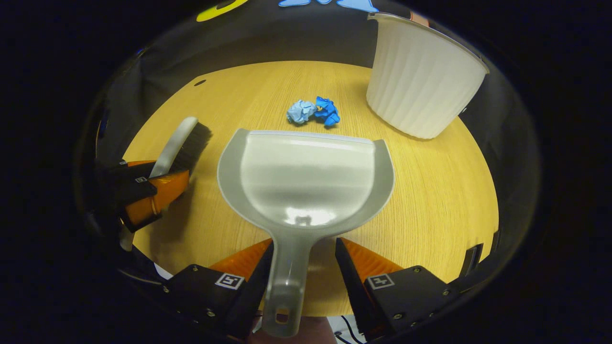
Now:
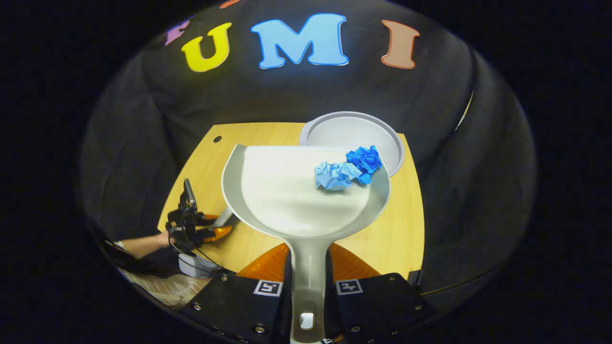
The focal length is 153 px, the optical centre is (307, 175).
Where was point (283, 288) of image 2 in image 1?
on the gripper
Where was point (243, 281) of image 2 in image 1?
on the gripper
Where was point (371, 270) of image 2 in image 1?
on the gripper
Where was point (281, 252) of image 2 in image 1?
on the gripper
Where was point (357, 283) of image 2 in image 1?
on the gripper
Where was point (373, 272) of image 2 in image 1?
on the gripper
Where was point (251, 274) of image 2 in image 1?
on the gripper
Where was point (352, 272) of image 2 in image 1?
on the gripper
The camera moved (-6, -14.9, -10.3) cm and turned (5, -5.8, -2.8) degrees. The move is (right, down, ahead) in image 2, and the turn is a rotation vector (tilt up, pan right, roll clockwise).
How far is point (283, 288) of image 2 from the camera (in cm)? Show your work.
Same point in image 1: it moves with the camera, so can't triangulate
Depth ≈ 6.5 cm
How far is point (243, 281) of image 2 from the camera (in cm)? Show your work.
Same point in image 1: it moves with the camera, so can't triangulate
Depth ≈ 6.4 cm
